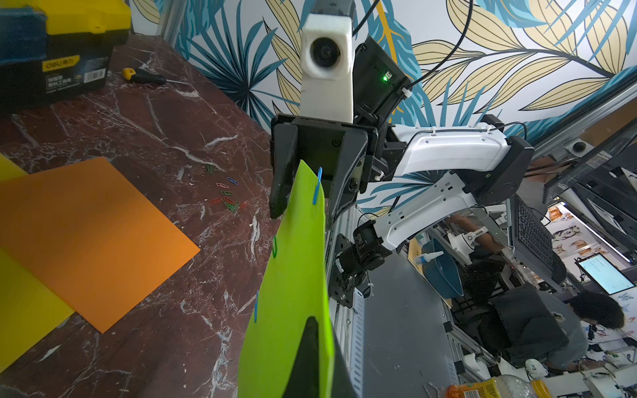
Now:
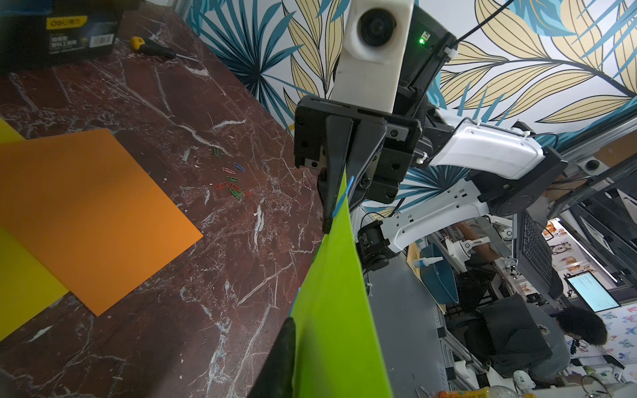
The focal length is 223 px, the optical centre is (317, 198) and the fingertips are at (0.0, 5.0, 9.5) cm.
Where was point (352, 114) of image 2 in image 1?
[319, 124]
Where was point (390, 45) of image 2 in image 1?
[338, 65]
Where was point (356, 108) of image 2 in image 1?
[321, 120]
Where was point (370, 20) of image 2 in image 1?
[319, 47]
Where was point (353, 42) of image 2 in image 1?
[308, 65]
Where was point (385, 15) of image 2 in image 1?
[330, 42]
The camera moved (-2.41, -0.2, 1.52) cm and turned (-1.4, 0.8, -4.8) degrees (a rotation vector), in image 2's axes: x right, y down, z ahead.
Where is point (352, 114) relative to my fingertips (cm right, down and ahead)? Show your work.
In image 1: (319, 124)
Lens distortion: small
Without the rotation = (319, 124) rotated by (1.4, -0.8, 4.8) degrees = (322, 118)
Disparity in x = 322 - 352 = -30 px
Pixels from centre = 322 - 317 = 5 px
Depth = (focal length × move right - pixels from centre × move ahead) / disparity = (223 × (-2.41) - 5 × 1.52) / (-30) = (-537.43 - 7.6) / (-30) = -545.03 / (-30) = 18.2 cm
Right of the camera ≈ 2.8 cm
Down from the camera ≈ -6.4 cm
From the fingertips = (right, down, depth) - fingertips = (2.8, -6.4, 18.2) - (0.0, 5.0, 9.5) = (2.8, -11.4, 8.7) cm
If I closed now, would that point be between the fingertips? no
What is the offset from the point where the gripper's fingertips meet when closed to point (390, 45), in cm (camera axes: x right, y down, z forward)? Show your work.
In image 1: (338, 65)
Lens distortion: small
Without the rotation = (338, 65) rotated by (1.4, -0.8, 4.8) degrees = (347, 60)
Disparity in x = 347 - 390 = -43 px
Pixels from centre = 347 - 317 = 30 px
Depth = (focal length × move right - pixels from centre × move ahead) / disparity = (223 × (-2.41) - 30 × 1.52) / (-43) = (-537.43 - 45.6) / (-43) = -583.03 / (-43) = 13.6 cm
Right of the camera ≈ 4.4 cm
Down from the camera ≈ -8.7 cm
From the fingertips = (right, down, depth) - fingertips = (4.4, -8.7, 13.6) - (0.0, 5.0, 9.5) = (4.4, -13.7, 4.1) cm
If I closed now, would that point be between the fingertips? no
